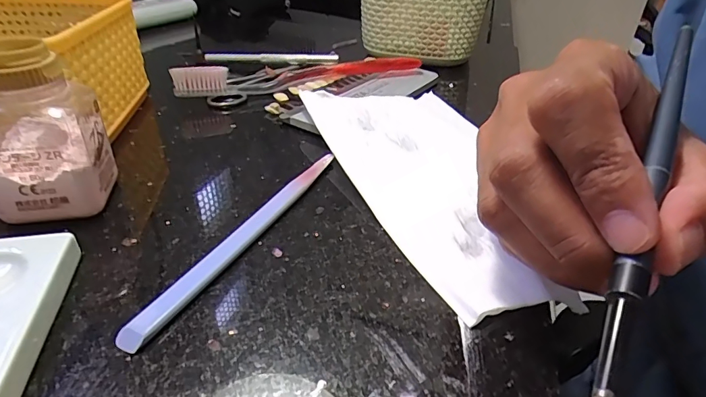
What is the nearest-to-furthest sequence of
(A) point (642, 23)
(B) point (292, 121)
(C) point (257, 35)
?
(B) point (292, 121), (C) point (257, 35), (A) point (642, 23)

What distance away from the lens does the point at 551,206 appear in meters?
0.123

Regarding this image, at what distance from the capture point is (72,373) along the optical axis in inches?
5.11

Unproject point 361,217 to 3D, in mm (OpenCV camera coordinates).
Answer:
(4, 9, 201)

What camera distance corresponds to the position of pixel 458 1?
361mm

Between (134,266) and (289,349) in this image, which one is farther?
(134,266)

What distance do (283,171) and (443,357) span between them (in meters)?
0.133

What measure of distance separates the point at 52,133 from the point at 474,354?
19.4 centimetres

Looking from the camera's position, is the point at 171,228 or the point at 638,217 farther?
the point at 171,228

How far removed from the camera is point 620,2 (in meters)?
1.049

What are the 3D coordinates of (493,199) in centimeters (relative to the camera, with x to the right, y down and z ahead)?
(4.6, 0.0, 14.4)

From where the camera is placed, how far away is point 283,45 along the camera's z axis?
771 millimetres

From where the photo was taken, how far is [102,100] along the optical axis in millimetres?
239

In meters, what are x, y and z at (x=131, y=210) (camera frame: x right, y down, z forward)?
(-0.101, 0.005, 0.198)

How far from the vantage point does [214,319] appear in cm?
14.9

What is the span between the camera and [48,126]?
188mm

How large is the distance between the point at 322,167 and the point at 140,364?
0.423 feet

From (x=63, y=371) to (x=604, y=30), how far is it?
4.168 feet

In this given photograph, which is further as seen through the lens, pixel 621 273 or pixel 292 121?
pixel 292 121

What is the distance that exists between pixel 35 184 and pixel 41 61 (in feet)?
0.158

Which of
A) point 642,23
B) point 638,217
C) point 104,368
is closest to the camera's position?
point 638,217

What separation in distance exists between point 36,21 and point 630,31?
1246 mm

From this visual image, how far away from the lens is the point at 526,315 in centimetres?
15.6
